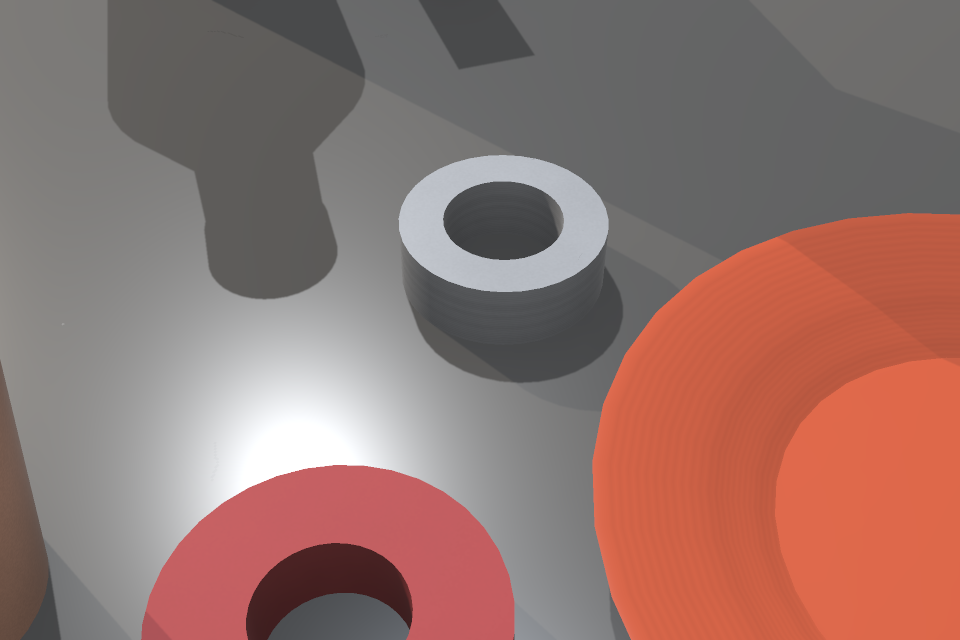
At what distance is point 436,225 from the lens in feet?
0.981

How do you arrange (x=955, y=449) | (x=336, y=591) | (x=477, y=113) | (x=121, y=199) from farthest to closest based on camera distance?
(x=477, y=113)
(x=121, y=199)
(x=955, y=449)
(x=336, y=591)

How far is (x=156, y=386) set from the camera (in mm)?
285

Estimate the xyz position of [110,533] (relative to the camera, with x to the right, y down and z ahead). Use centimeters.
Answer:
(-8.3, 4.8, 25.4)

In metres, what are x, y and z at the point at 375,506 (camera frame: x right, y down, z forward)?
(-0.022, 0.039, 0.237)

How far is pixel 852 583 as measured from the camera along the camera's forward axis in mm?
241

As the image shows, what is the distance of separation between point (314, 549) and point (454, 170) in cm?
12.5

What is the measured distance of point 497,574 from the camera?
0.225m

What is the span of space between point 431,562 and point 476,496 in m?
0.036

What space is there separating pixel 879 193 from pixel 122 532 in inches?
9.14

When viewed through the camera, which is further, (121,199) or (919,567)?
(121,199)

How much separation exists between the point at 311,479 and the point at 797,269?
13.7 cm

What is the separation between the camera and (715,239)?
1.063 feet

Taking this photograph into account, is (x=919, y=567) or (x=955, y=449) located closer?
(x=919, y=567)

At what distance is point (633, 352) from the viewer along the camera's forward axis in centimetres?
27.1

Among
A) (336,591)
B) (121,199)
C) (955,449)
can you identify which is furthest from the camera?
(121,199)

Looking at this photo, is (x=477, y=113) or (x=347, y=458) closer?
(x=347, y=458)

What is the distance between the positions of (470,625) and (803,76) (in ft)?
0.796

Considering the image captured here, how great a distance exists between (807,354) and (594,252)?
59 mm

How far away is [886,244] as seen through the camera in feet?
0.985

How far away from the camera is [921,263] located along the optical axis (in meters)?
0.298

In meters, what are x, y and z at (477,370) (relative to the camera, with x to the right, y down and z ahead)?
(-0.001, 0.013, 0.289)

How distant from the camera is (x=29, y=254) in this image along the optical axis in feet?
1.048
